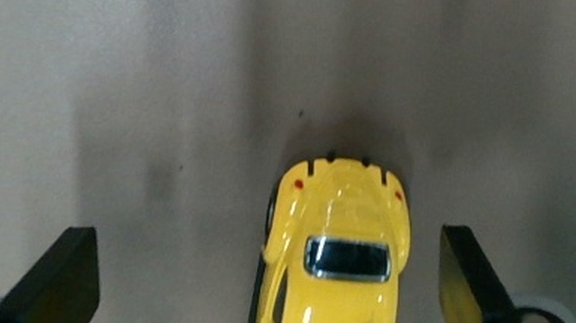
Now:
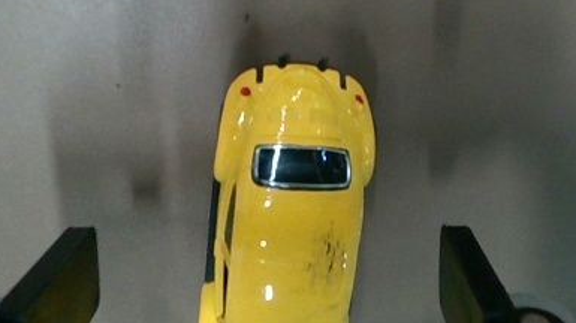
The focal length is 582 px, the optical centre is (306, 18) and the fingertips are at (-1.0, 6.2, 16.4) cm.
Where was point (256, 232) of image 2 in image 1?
[304, 317]
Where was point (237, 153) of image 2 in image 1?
[288, 240]
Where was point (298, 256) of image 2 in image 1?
out of view
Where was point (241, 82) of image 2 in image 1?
[294, 174]
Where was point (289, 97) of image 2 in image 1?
[336, 192]
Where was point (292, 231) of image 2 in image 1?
[336, 317]
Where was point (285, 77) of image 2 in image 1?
[333, 171]
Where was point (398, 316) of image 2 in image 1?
out of view
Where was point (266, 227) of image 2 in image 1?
[313, 313]
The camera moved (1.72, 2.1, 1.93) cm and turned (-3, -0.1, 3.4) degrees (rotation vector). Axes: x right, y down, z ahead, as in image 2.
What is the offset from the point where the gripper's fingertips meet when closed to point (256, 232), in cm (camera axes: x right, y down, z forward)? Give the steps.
In image 1: (304, 317)
Lens distortion: small
With the camera's turn undone = (304, 317) rotated by (3, 0.1, -3.4) degrees = (321, 279)
Parallax in x = 321 - 256 = 65 px
Pixels from centre = 321 - 306 = 15 px
Depth = (focal length * move right - pixels from centre * move ahead) / parallax = (582 * 1.72 - 15 * 1.93) / 65 = (1001.04 - 28.95) / 65 = 972.09 / 65 = 15.0 cm
Right of the camera = (x - centre x) * depth / focal length = (256 - 306) * 15.0 / 582 = -1.3 cm
Down from the camera = (y - centre y) * depth / focal length = (232 - 18) * 15.0 / 582 = 5.5 cm
Offset = (right, down, depth) - fingertips = (-1.3, 5.5, 15.0) - (-1.0, 6.2, 16.4) = (-0.3, -0.7, -1.4) cm
Between the fingers? yes
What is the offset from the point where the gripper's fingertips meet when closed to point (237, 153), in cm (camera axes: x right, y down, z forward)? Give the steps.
In image 1: (288, 240)
Lens distortion: small
With the camera's turn undone = (288, 240) rotated by (3, 0.1, -3.4) degrees = (301, 206)
Parallax in x = 301 - 237 = 64 px
Pixels from centre = 301 - 306 = -5 px
Depth = (focal length * move right - pixels from centre * move ahead) / parallax = (582 * 1.72 - (-5) * 1.93) / 64 = (1001.04 - (-9.65)) / 64 = 1010.69 / 64 = 15.8 cm
Right of the camera = (x - centre x) * depth / focal length = (237 - 306) * 15.8 / 582 = -1.9 cm
Down from the camera = (y - centre y) * depth / focal length = (153 - 18) * 15.8 / 582 = 3.7 cm
Offset = (right, down, depth) - fingertips = (-1.9, 3.7, 15.8) - (-1.0, 6.2, 16.4) = (-0.9, -2.5, -0.6) cm
Between the fingers? no
